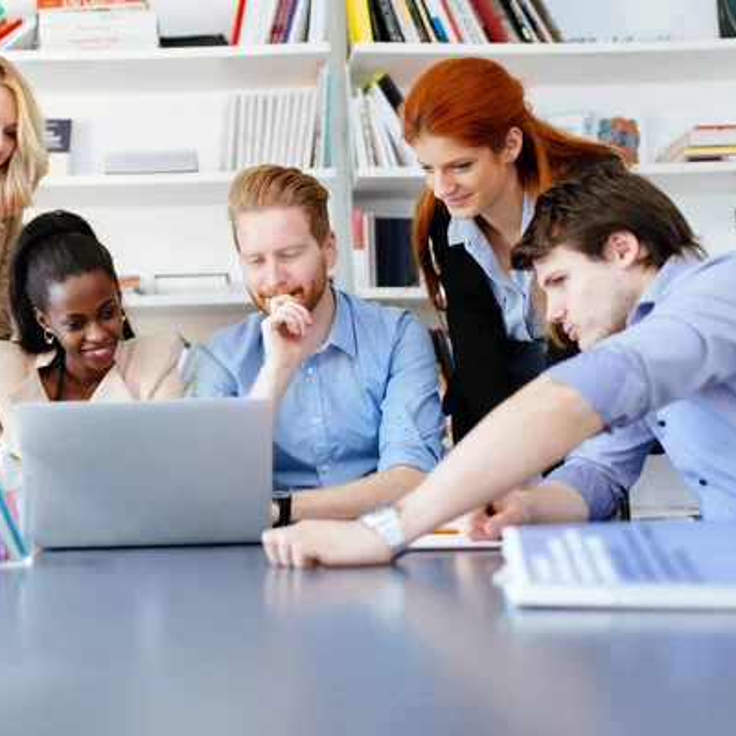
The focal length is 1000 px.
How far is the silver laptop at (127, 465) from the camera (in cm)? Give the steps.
Edge pixels: (24, 478), (271, 470)
True span ≈ 27.7 cm
Span in pixels = √((271 - 24)² + (478 - 470)²) = 247 px
Distance from the camera = focal length · true span / span in pixels = 1000 · 27.7 / 247 = 112.1 cm
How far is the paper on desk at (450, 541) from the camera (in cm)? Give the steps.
Edge pixels: (412, 542), (502, 542)
True span ≈ 10.1 cm
Span in pixels = 502 - 412 = 90 px
Distance from the camera = focal length · true span / span in pixels = 1000 · 10.1 / 90 = 112.2 cm
